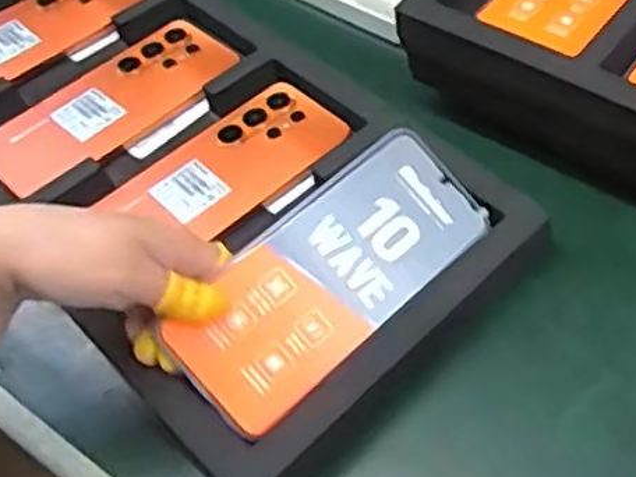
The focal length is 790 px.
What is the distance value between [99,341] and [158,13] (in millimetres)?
298

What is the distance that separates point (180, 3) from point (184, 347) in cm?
33.1

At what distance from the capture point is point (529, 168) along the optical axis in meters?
0.495

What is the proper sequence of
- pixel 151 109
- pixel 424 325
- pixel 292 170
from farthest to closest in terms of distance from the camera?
pixel 151 109 > pixel 292 170 > pixel 424 325

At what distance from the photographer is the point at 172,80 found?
1.949 feet

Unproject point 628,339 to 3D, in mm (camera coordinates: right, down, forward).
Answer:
(168, 56, 410)

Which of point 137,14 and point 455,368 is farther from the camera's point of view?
point 137,14

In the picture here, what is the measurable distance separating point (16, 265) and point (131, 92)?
0.240 meters

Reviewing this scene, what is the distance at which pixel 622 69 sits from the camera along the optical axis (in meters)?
0.433

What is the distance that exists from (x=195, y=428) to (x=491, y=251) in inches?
6.93

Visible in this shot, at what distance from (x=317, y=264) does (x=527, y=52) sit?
0.175 metres

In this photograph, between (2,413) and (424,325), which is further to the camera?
(2,413)

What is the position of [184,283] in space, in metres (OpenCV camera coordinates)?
(-0.061, 0.021, 0.405)

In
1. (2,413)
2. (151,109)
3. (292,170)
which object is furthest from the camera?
(151,109)

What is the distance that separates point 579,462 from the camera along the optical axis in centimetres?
37.9

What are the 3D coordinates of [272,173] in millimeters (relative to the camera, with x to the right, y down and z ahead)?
(-26, -42, 518)

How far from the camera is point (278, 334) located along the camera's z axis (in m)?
0.417

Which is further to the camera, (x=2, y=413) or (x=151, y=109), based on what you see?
(x=151, y=109)

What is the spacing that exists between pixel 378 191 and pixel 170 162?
162 mm

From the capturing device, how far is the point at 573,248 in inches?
17.57

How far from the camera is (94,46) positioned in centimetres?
63.6

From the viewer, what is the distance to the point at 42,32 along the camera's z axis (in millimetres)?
652

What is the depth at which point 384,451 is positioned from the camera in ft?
1.328
